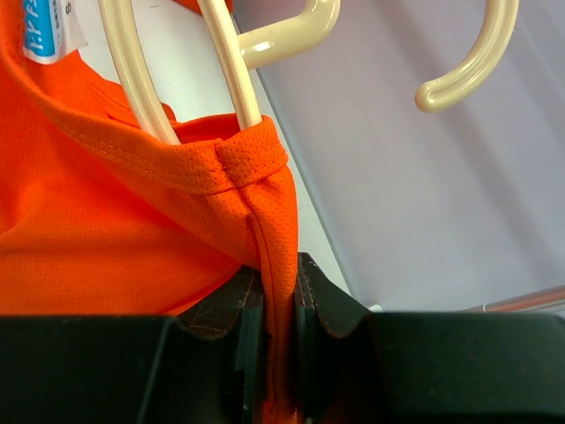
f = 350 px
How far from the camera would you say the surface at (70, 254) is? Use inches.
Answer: 6.0
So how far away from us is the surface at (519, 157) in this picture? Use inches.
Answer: 18.8
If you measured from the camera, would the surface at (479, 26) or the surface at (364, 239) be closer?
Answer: surface at (479, 26)
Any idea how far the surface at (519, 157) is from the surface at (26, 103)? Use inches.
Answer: 21.7
